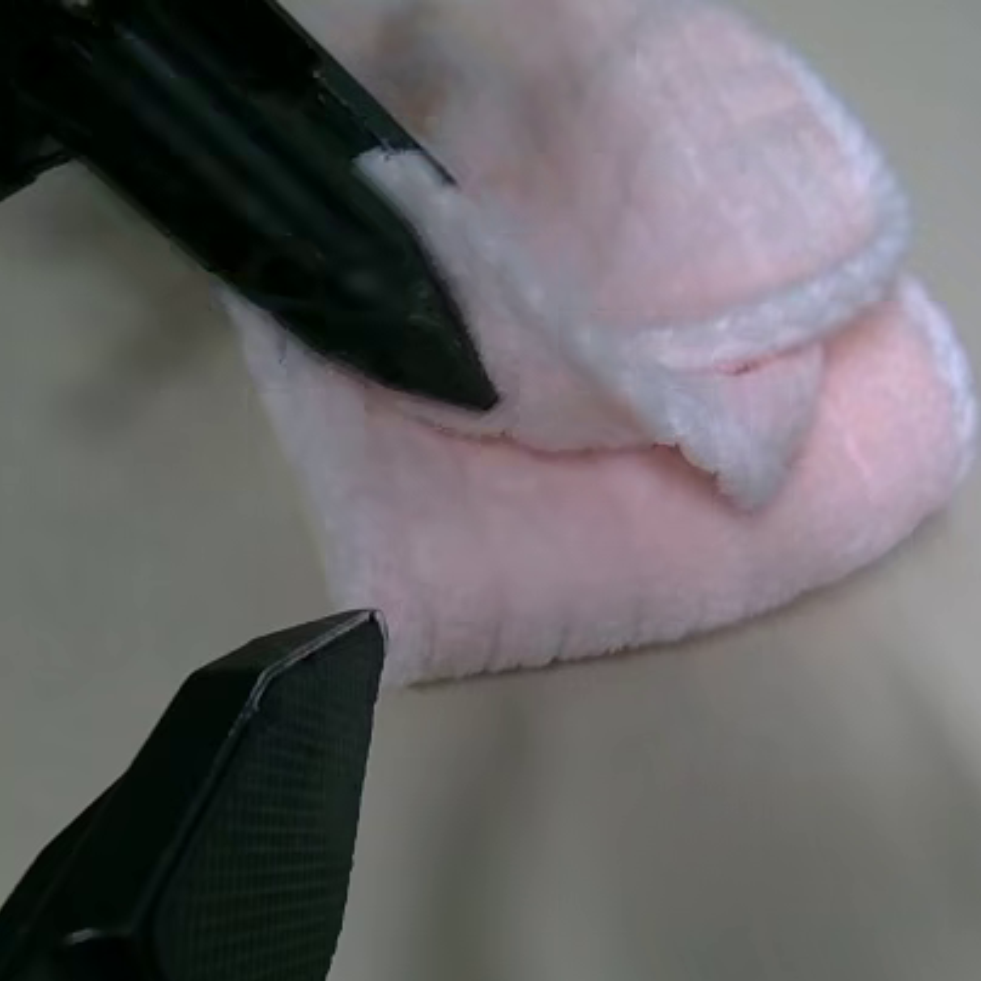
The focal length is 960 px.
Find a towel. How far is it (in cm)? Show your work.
Pixel: (671, 231)
Endpoints: (272, 423), (900, 188)
Apparent size = sqrt((900 - 272)^2 + (423 - 188)^2) = 671 px
Real size: about 12.4 cm
Distance = focal length * real size / apparent size = 960 * 12.4 / 671 = 17.7 cm
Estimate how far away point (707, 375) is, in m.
0.167
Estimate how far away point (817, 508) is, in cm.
18.3
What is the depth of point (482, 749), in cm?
15.4
